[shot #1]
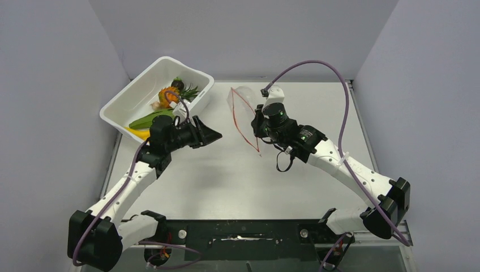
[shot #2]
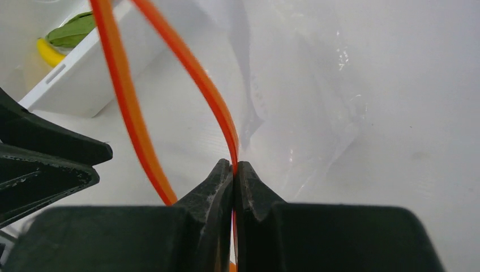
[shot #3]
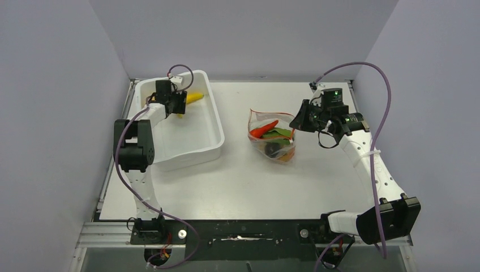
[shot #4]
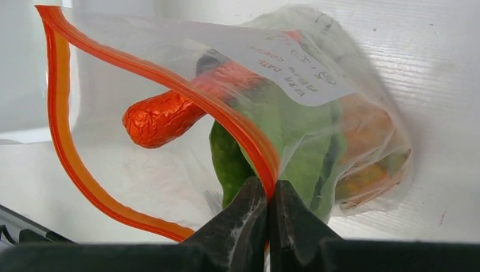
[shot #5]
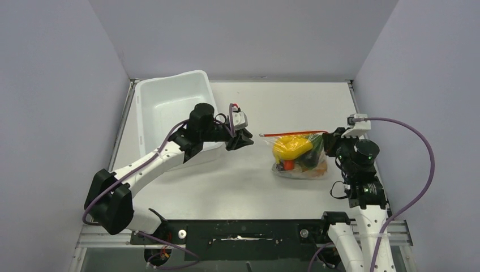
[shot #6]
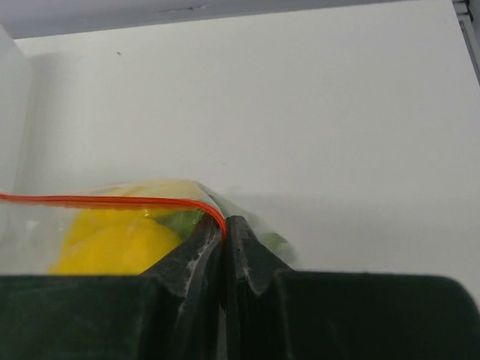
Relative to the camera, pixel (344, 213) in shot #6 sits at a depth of 39.4 cm.
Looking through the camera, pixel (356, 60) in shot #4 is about 32.8 cm away.
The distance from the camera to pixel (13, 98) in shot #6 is 50.7 cm.
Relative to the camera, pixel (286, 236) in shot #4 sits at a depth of 8.4 cm.
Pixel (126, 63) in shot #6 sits 57.0 cm from the camera.
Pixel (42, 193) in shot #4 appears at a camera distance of 62.1 cm.
